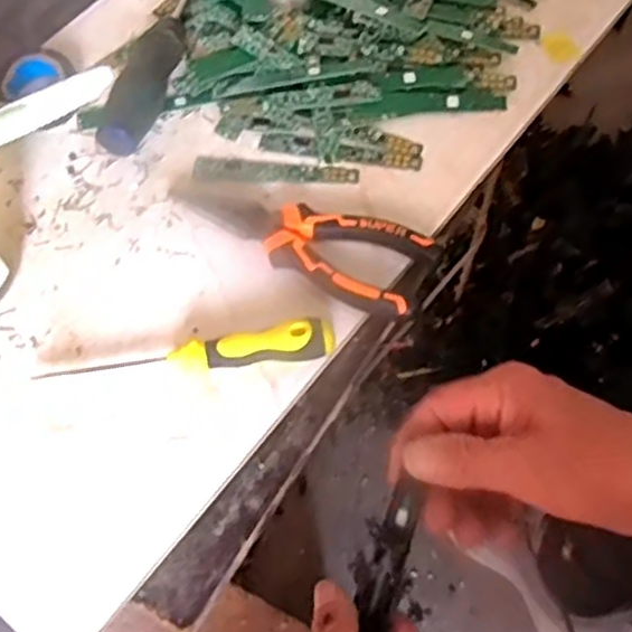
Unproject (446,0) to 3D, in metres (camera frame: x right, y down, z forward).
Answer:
(0.086, -0.208, 0.501)

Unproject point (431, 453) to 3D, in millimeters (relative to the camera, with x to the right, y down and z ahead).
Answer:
(53, 63, 345)

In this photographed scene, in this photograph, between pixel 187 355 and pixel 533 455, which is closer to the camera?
pixel 533 455

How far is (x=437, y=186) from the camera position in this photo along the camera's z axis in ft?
1.467

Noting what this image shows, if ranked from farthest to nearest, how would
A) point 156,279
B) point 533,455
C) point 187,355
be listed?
point 156,279, point 187,355, point 533,455

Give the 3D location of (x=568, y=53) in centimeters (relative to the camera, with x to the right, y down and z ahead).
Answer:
(16.3, -16.9, 49.1)

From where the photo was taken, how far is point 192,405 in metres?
0.387

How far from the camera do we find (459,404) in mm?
355

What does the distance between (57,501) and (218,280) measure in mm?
144

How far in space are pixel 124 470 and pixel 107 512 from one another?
22 mm

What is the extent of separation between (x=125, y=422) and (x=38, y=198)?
0.156 meters

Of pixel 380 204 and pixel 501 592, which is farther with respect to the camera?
pixel 501 592

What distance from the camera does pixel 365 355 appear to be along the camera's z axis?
40.9 cm

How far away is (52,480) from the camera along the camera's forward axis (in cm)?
36.7

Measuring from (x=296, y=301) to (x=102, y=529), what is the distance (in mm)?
154

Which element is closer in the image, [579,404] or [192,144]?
[579,404]

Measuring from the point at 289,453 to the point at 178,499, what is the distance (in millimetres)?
60

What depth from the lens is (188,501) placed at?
0.369 m

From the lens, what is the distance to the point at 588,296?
791 millimetres

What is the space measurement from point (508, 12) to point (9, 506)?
0.425 meters

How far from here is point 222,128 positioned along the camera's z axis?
46.4 cm

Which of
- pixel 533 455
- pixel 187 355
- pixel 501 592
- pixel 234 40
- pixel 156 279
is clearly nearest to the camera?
pixel 533 455

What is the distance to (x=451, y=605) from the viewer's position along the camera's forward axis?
75.0 cm
